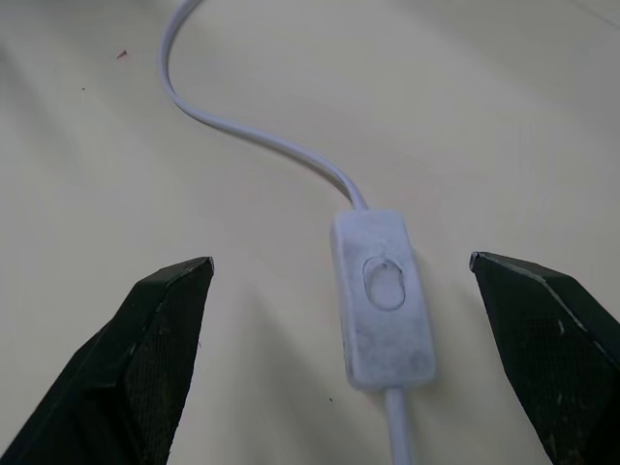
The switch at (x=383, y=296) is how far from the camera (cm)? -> 11.3 centimeters
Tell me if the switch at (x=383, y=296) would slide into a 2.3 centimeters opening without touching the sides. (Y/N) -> Y
